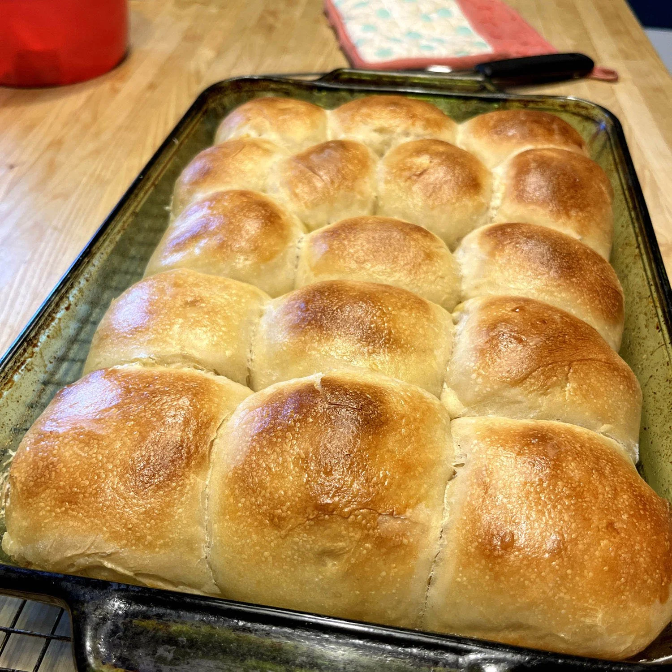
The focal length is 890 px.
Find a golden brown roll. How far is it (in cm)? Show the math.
Pixel: (331, 496)
Edges: (267, 603), (400, 383)
Span in the image = √((400 - 267)² + (603 - 383)²) = 257 px
Real span ≈ 9.0 cm
Depth = focal length × real span / span in the image = 890 × 9.0 / 257 = 31.2 cm
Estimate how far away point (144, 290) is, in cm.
38.9
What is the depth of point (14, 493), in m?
0.324
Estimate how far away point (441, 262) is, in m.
0.414
